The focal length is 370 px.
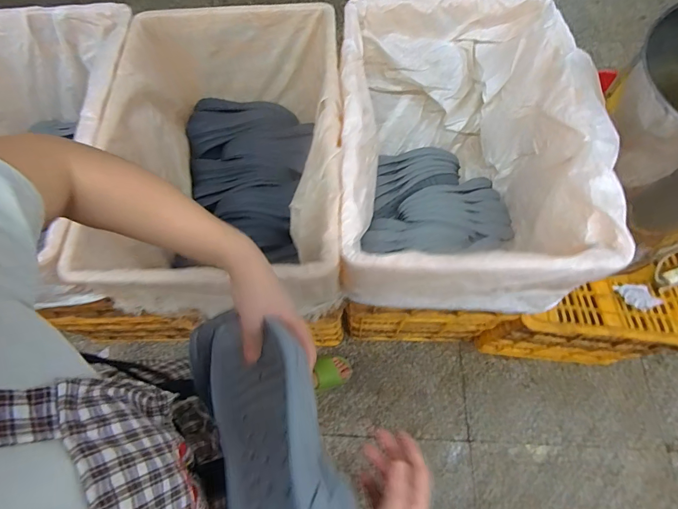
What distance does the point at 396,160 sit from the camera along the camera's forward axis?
40.70 inches

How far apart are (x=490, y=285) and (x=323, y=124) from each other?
1.409 ft

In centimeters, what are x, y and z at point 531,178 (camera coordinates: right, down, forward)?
(44.8, -17.8, 85.3)

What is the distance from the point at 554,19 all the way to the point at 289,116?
0.700 meters

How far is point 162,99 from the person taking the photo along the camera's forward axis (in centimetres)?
90.9

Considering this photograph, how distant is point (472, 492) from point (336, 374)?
54.2 centimetres

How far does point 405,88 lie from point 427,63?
0.083m

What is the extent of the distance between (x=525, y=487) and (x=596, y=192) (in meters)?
0.985

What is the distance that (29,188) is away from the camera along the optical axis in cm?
27.3

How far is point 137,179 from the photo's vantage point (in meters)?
0.359

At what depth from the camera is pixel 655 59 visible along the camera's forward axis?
0.811 meters

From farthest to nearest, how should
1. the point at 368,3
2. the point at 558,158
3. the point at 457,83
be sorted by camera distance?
the point at 457,83, the point at 368,3, the point at 558,158

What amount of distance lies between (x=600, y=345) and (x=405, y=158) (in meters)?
0.758

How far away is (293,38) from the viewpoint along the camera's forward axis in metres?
0.905

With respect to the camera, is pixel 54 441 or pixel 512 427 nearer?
pixel 54 441

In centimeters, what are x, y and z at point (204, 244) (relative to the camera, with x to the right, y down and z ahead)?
(-14.5, -1.0, 39.3)

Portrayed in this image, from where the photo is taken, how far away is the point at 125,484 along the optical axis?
21.6cm

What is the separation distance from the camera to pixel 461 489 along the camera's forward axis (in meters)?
1.144

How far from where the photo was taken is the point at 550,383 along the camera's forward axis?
49.56 inches

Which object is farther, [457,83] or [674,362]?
[674,362]

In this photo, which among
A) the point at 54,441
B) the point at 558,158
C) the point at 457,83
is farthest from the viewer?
the point at 457,83

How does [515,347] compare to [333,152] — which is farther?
[515,347]

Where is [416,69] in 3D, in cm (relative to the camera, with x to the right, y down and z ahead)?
(20.3, -48.2, 95.1)
